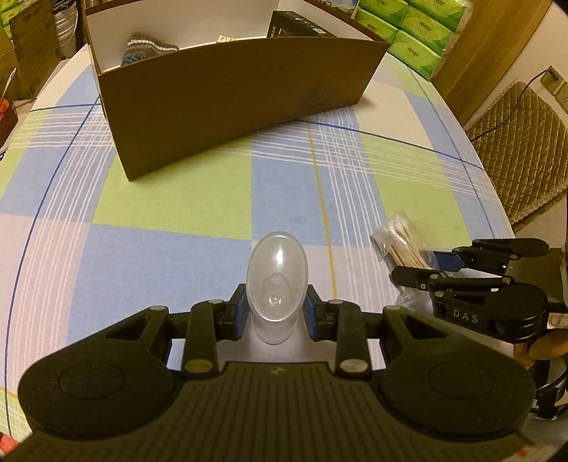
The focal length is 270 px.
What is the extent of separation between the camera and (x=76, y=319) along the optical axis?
0.152m

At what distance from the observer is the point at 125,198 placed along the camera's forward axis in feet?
0.698

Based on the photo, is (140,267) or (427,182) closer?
(140,267)

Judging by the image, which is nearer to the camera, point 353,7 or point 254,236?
point 254,236

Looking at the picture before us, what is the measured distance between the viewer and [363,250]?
24.3cm

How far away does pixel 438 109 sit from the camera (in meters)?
0.454

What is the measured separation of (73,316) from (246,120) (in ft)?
0.799

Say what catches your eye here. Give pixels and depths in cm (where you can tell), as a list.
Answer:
- quilted chair [517,148]
- brown cardboard box [234,106]: 23.0 cm
- black carton [302,24]: 31.0 cm
- clear plastic cup [276,280]

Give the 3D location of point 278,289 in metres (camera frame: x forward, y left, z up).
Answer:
(0.131, -0.001, -0.032)

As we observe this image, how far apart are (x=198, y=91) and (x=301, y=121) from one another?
0.162 m

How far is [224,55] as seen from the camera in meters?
0.171

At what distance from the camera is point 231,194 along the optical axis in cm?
24.1

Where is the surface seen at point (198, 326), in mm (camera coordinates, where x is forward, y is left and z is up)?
(81, 26, -33)

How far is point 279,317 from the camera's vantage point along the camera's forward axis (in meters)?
0.128

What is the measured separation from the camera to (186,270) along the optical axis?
0.646ft

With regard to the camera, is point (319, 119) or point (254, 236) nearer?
point (254, 236)

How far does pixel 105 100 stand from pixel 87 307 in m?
0.154

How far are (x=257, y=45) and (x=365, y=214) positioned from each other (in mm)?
193
